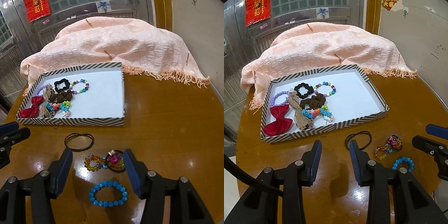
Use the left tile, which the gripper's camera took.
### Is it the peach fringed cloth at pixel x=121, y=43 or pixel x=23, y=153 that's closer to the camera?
Pixel x=23, y=153.

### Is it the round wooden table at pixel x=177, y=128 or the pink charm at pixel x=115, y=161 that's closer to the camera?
The pink charm.

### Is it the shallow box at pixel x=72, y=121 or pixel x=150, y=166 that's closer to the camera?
Pixel x=150, y=166.

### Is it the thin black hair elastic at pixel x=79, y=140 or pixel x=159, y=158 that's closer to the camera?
Pixel x=159, y=158.

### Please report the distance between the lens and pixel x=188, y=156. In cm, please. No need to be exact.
Approximately 20 cm.

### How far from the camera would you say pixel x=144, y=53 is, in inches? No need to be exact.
Approximately 14 in.

